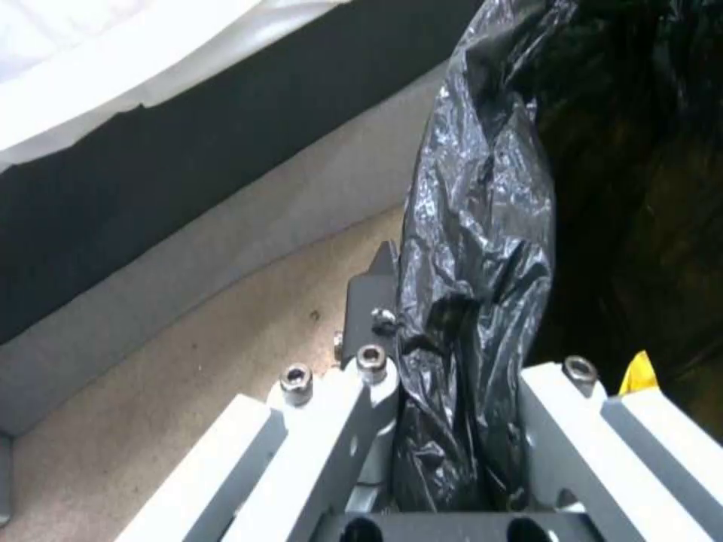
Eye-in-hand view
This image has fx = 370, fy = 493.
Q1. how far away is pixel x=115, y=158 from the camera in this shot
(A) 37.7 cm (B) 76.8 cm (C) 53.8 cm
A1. A

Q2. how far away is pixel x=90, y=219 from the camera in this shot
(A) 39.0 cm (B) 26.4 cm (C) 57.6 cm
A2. A

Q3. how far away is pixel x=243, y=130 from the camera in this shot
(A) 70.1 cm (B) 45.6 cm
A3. B

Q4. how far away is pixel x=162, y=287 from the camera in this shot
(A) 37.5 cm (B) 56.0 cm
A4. B

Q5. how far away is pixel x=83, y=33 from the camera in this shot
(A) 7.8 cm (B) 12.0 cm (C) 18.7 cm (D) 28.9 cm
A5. D

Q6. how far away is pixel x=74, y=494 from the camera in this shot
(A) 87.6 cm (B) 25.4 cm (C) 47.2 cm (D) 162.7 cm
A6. C

